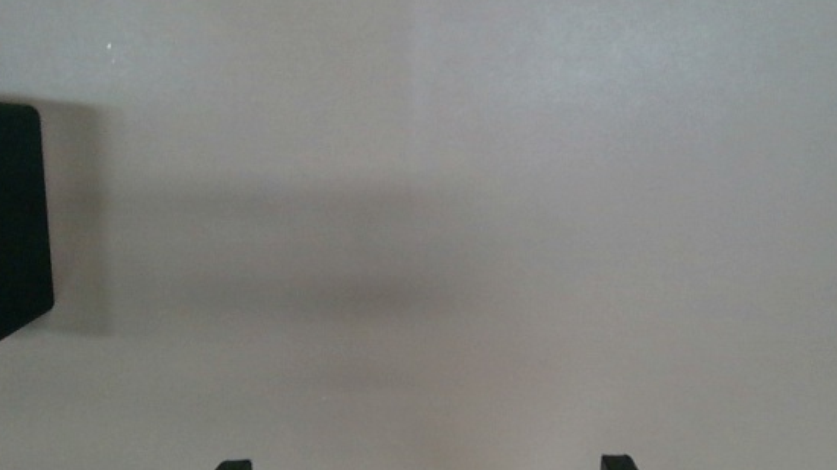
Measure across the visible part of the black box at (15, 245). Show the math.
Actual size ≈ 21.8 cm
Opposite edges: (15, 105), (15, 330)
Apparent size = 330 - 105 = 225 px
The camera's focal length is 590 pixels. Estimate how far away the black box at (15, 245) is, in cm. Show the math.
Distance = focal length × actual size / apparent size = 590 × 21.8 / 225 = 57.2 cm
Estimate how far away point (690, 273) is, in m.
0.61
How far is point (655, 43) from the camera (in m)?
0.56
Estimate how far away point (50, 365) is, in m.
0.67
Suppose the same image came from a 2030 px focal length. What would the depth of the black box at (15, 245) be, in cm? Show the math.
Distance = focal length × actual size / apparent size = 2030 × 21.8 / 225 = 196.7 cm
